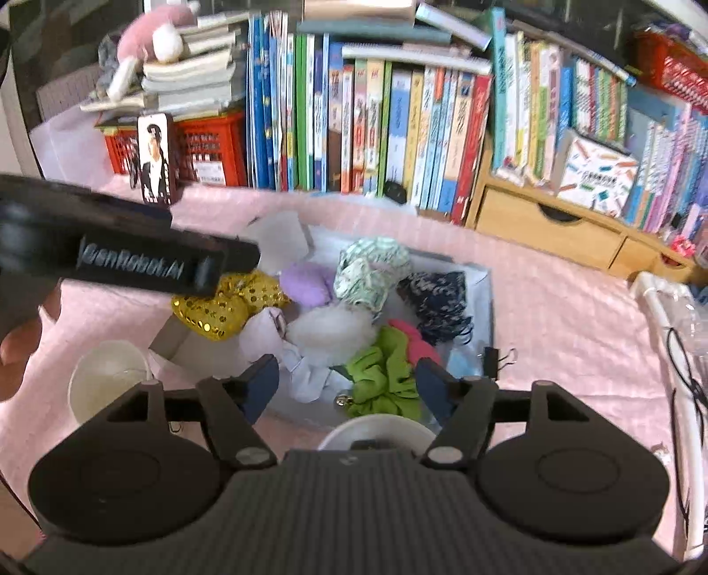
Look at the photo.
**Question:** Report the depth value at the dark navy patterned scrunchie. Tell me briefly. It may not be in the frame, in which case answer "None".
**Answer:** Depth: 31.6 cm.

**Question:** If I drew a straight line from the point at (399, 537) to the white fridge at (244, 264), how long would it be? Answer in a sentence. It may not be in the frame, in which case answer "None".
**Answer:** None

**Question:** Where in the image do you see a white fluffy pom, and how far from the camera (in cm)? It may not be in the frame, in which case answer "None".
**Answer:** (330, 330), 24.6 cm

